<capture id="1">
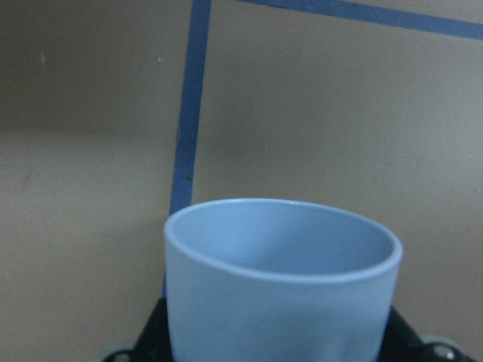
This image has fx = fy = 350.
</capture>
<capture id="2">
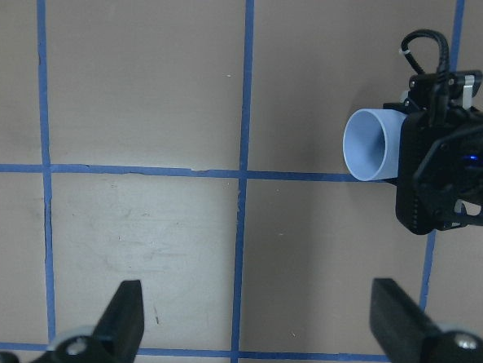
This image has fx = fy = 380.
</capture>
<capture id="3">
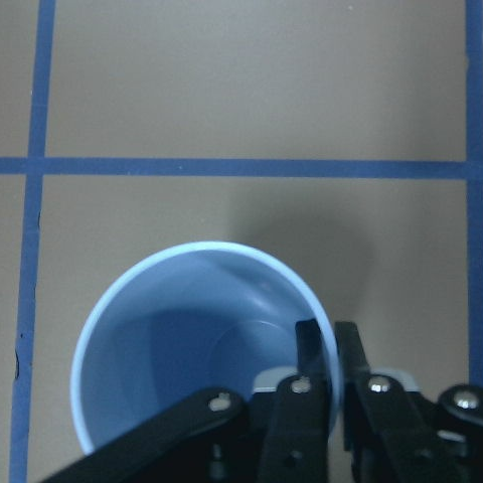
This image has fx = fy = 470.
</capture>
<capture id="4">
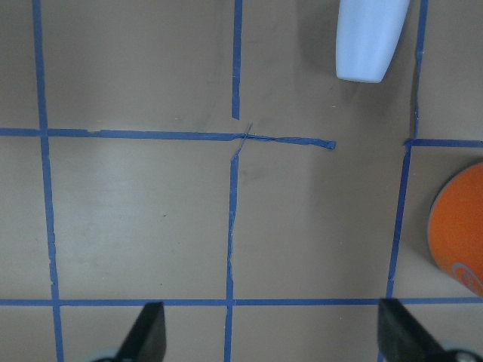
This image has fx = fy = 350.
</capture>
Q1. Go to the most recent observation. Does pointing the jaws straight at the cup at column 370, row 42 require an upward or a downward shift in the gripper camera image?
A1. For pointing at the cup at column 370, row 42, the required shift in the wrist image is up.

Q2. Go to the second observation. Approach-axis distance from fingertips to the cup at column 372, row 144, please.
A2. The along-axis distance from the fingertips to the cup at column 372, row 144 works out to 28.0 cm.

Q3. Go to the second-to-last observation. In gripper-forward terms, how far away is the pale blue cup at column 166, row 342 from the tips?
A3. Along the gripper's pointing direction, the pale blue cup at column 166, row 342 lies ahead of the fingertips by 2.6 cm.

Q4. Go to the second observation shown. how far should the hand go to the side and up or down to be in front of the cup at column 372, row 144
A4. Along its own axes, the gripper should go toward the cup at column 372, row 144 by 14.1 cm to the right and 3.8 cm up.

